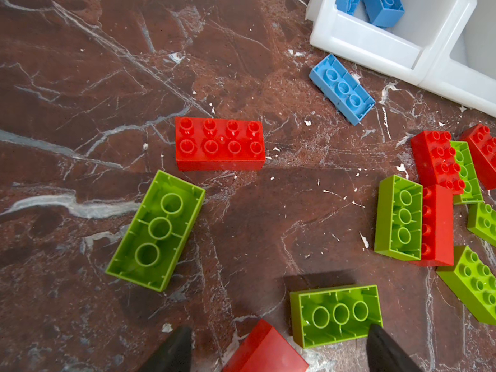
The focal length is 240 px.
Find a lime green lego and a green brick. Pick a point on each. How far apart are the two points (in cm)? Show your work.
Lime green lego: at (470, 280), depth ≈ 21.6 cm
Green brick: at (144, 260), depth ≈ 14.4 cm
Offset in the image plane ≈ 25.4 cm
Depth offset = 21.6 - 14.4 = 7.2 cm
Distance = sqrt(offset in the image plane^2 + depth offset^2) = sqrt(25.4^2 + 7.2^2) = 26.4 cm
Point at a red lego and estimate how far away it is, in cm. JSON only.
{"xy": [264, 370], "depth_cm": 13.9}
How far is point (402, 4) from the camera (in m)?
0.279
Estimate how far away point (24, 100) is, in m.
0.163
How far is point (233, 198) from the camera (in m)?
0.189
